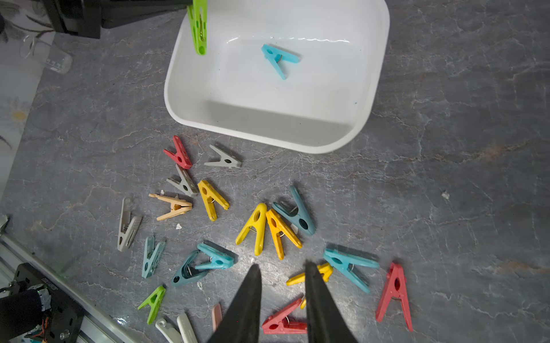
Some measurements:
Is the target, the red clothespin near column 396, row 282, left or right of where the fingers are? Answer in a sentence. Aligning the TCP with the red clothespin near column 396, row 282 requires a shift to the right.
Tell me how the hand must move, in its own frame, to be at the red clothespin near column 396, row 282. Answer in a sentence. The hand-frame displacement from the fingertips to the red clothespin near column 396, row 282 is 11.8 centimeters right, 9.9 centimeters down and 6.5 centimeters forward.
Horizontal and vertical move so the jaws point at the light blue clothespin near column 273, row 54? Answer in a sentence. The gripper is lined up with the light blue clothespin near column 273, row 54 once it moves 0.9 centimeters left and 9.8 centimeters up.
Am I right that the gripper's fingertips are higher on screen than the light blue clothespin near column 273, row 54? No.
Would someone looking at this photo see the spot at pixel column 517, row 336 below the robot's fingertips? Yes.
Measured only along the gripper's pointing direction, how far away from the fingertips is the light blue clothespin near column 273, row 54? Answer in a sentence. The fingertips would draw level with the light blue clothespin near column 273, row 54 after a forward move of 23.6 centimeters.
